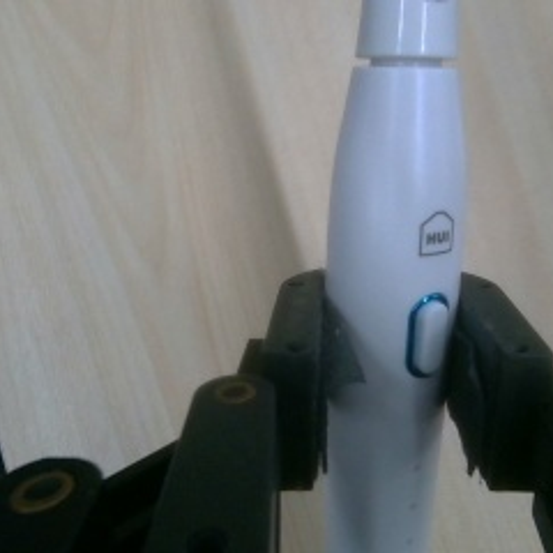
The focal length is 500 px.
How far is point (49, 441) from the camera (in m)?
0.167
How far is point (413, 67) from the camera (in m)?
0.077
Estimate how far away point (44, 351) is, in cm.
16.8
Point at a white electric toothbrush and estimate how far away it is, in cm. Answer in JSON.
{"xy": [397, 213], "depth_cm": 8.1}
